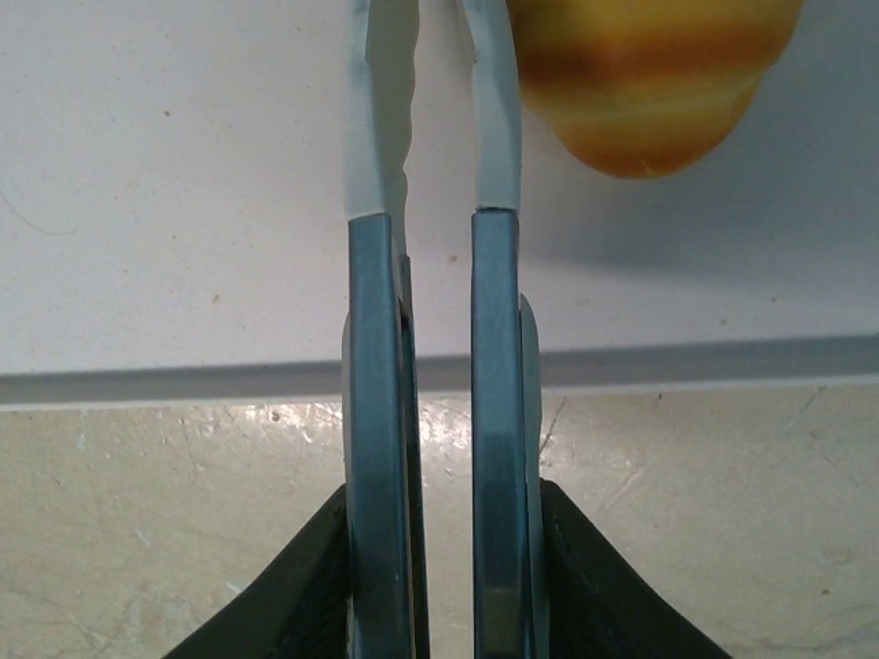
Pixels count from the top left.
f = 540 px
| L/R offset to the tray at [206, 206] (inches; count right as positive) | -3 |
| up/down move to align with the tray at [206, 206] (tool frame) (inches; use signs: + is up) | 1 |
